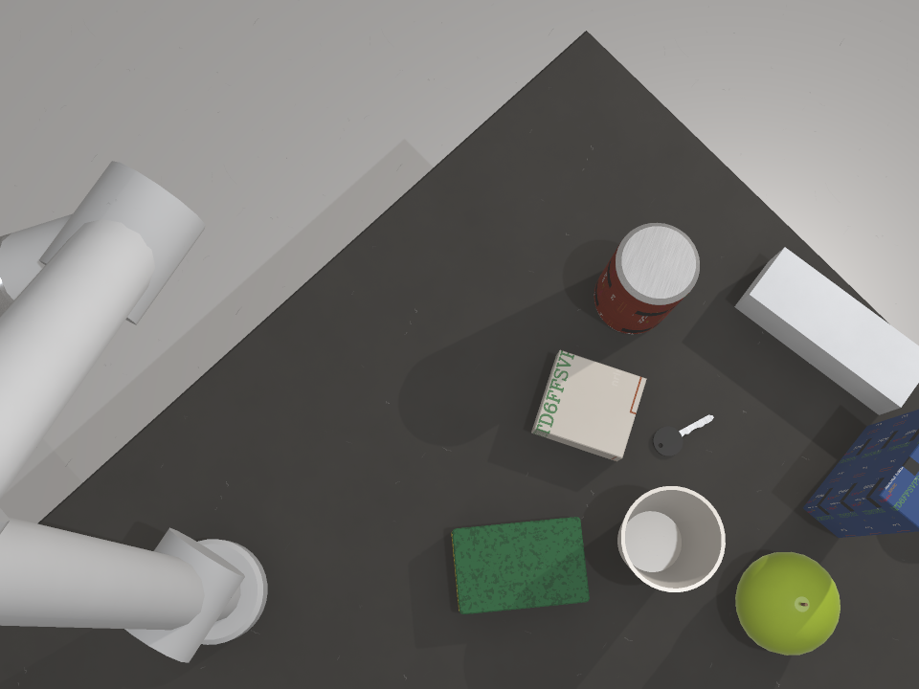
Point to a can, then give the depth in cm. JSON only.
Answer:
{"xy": [646, 277], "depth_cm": 90.3}

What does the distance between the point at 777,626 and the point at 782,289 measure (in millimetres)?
276

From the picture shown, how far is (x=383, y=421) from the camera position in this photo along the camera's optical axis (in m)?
0.997

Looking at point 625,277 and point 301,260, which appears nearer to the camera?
point 625,277

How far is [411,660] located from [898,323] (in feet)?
4.013

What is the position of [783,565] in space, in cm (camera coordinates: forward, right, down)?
(92.3, 25.6, 17.4)

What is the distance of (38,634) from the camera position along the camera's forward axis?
3.131ft

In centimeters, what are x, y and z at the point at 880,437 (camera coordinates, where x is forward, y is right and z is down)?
(94.3, 33.9, 7.5)

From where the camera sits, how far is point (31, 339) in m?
0.526

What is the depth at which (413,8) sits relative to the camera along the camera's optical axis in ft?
6.432

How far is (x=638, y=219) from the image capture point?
1.039 meters

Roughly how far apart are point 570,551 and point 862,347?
297 mm

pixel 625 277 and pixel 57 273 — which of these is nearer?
pixel 57 273

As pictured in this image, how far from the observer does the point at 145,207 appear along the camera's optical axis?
0.633m

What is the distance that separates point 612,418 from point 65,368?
0.539 metres

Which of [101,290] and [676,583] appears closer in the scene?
[101,290]

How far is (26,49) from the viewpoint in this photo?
1923mm

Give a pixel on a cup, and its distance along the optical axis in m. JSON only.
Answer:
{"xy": [672, 539], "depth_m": 0.983}

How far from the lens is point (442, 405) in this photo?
1.002 meters
